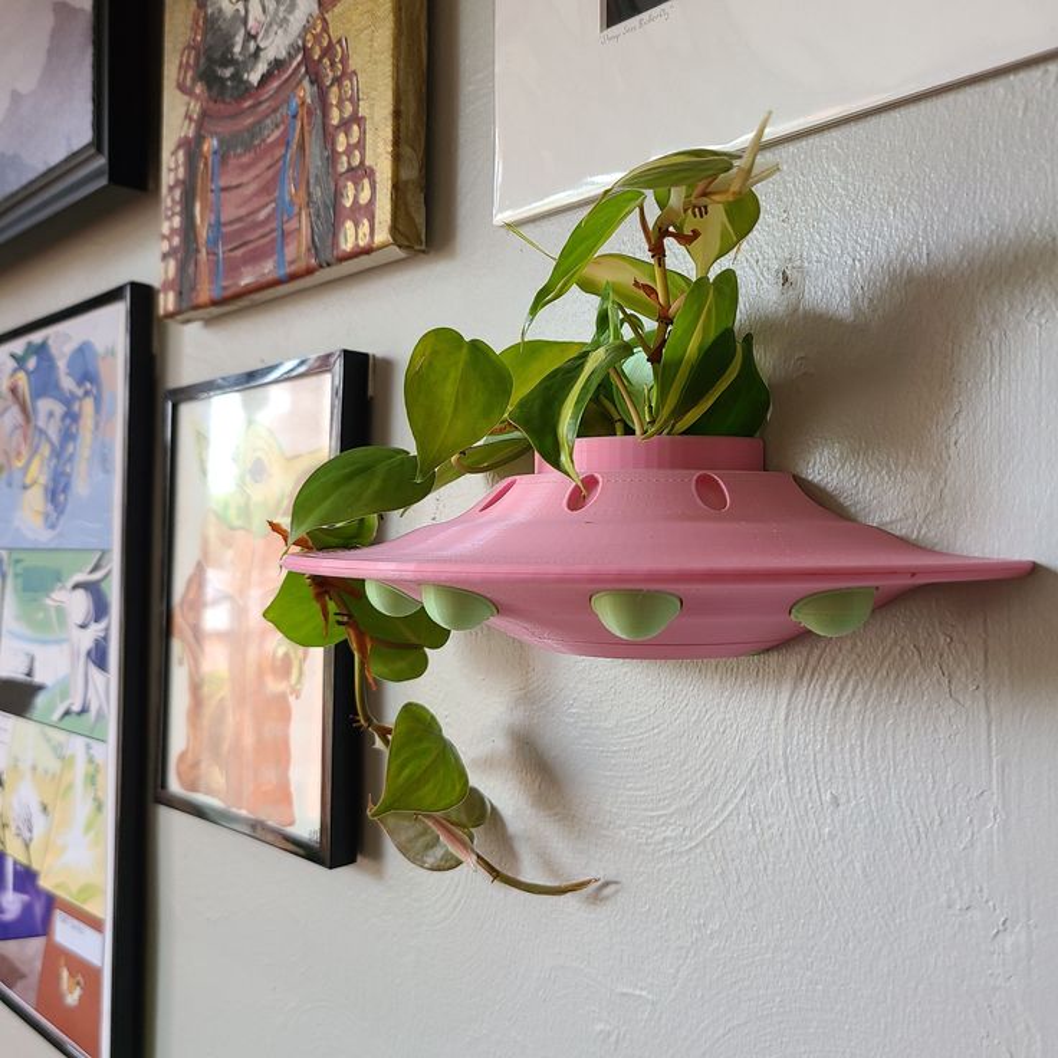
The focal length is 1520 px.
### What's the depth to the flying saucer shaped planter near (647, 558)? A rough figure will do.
approximately 361 mm

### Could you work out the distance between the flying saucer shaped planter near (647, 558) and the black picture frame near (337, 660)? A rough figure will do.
approximately 219 mm

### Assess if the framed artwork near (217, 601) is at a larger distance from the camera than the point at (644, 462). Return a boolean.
true

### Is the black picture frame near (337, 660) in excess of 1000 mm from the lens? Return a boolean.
false

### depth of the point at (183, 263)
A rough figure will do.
approximately 621 mm

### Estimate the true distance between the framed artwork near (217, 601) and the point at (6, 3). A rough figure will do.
approximately 345 mm

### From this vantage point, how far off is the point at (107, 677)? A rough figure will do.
approximately 682 mm

